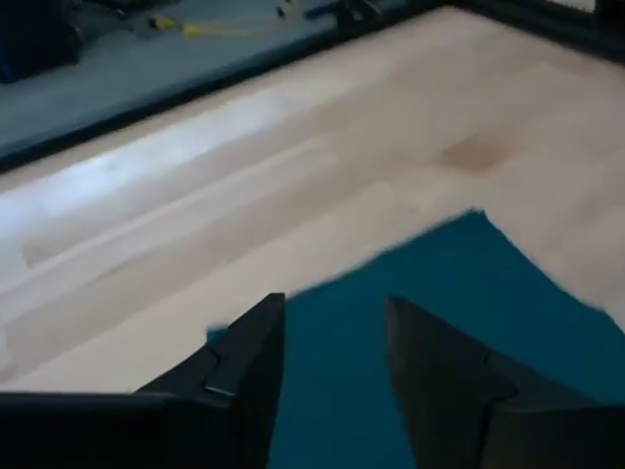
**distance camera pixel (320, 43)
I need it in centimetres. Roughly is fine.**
Its depth is about 56 cm.

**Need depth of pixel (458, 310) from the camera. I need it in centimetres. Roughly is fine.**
29 cm, roughly.

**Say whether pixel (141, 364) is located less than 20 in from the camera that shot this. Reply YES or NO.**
YES.

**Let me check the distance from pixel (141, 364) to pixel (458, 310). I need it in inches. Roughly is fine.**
About 9 in apart.

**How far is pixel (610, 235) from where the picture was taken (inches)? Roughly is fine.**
Depth: 13 in.

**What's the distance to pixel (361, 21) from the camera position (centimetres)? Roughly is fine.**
Depth: 59 cm.

